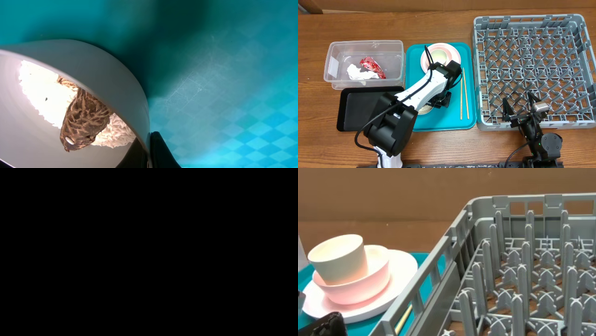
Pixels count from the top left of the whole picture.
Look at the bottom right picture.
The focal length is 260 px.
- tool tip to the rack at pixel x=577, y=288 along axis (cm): 22.5
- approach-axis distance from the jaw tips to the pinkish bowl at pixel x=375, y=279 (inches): 9.8
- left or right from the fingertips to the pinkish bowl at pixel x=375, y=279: left
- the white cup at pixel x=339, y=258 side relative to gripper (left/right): left
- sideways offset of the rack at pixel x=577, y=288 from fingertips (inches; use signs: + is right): 5.8
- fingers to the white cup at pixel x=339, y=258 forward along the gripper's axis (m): 0.237
